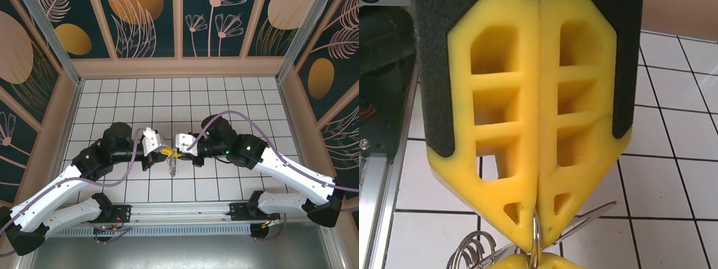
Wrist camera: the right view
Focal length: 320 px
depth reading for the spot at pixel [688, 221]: 17.4 in
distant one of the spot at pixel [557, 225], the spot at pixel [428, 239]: the spot at pixel [428, 239]
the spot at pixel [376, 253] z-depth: 12.7 in
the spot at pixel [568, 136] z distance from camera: 3.4 in
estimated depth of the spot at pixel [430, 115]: 2.6 in
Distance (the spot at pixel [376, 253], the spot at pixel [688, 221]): 15.8 in
